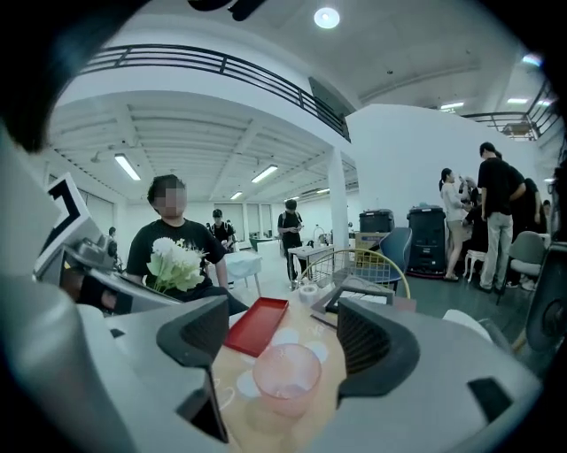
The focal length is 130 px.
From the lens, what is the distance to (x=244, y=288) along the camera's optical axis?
2410 mm

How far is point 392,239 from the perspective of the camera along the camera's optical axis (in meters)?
1.04

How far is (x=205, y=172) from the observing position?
3168 millimetres

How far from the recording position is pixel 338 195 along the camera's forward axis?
2.31 meters

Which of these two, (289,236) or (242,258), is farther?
(289,236)

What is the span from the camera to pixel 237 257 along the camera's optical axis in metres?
1.97

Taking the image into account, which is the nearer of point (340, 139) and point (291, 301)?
point (291, 301)

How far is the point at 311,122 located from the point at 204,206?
5156mm

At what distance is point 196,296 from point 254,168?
11.475 ft

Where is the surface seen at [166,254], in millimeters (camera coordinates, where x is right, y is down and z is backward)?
(-223, 46, -203)

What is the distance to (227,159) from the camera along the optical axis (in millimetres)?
2772

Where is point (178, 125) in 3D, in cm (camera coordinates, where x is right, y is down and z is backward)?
(-159.0, -158.9, -138.8)

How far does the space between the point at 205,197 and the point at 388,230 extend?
19.471ft

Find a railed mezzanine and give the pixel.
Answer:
[221, 71]

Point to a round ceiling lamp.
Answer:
[325, 18]

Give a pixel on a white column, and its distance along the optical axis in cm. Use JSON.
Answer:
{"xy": [335, 199], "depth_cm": 236.3}

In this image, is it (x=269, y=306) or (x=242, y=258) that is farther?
(x=242, y=258)

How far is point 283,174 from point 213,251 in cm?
379.8

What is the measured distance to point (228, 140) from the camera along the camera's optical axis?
2072mm

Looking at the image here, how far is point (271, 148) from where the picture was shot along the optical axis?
254.9 cm
